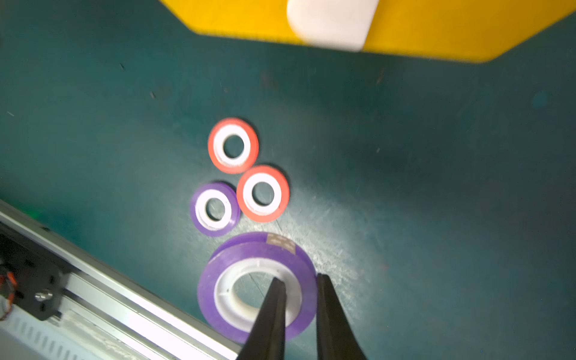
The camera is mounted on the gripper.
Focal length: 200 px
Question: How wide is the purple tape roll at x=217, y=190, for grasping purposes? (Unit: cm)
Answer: About 5 cm

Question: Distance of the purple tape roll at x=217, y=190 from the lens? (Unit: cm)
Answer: About 22 cm

